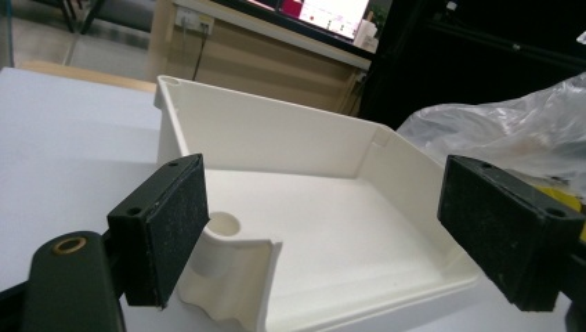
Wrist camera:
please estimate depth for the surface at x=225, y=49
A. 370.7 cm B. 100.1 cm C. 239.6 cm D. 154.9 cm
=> D.
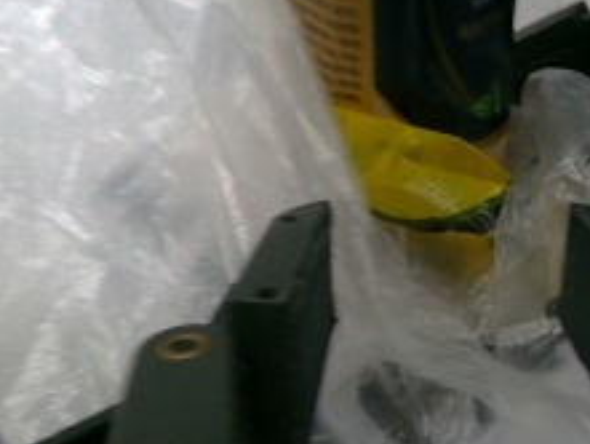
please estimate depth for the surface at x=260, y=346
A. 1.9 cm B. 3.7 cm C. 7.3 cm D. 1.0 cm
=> C.
